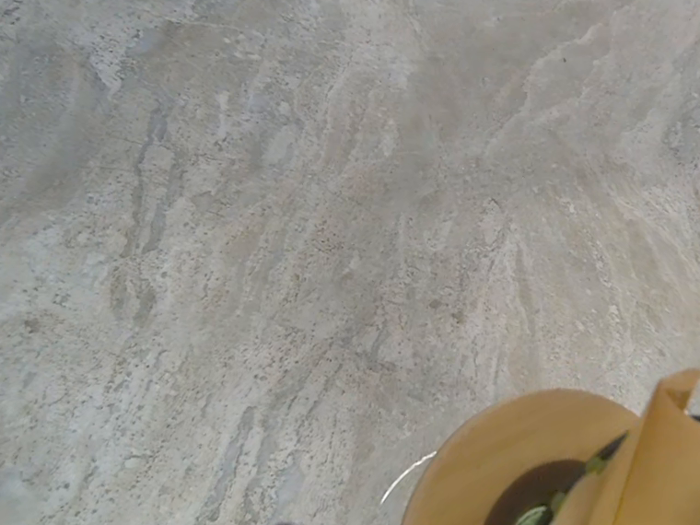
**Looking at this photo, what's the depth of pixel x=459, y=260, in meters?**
0.329m or so.

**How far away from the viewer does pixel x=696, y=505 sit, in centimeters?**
10.4cm from the camera.

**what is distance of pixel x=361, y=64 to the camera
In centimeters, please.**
35.2cm.

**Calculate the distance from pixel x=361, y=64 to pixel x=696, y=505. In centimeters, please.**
Roughly 29.3cm in a straight line.

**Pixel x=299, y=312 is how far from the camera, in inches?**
Roughly 12.4in from the viewpoint.

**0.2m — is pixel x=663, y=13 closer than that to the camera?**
no

